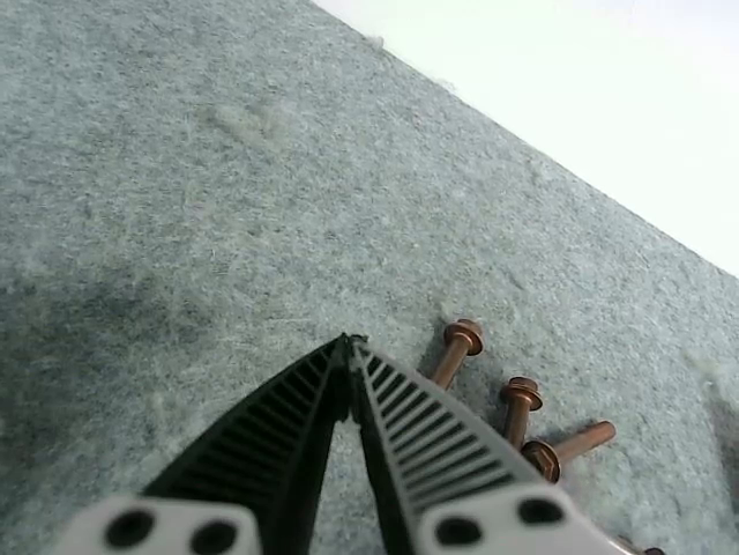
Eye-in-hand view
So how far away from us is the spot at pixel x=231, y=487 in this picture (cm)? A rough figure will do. Somewhere near 9 centimeters.
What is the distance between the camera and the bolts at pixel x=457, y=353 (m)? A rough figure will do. Close to 0.25 meters.
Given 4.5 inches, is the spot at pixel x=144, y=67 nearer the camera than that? No.
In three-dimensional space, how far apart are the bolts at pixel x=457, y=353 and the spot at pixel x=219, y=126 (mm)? 169 millimeters
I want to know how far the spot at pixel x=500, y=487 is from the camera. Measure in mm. I'd estimate 82 millimeters.
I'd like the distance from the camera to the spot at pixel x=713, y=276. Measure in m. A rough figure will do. That's 0.48 meters.
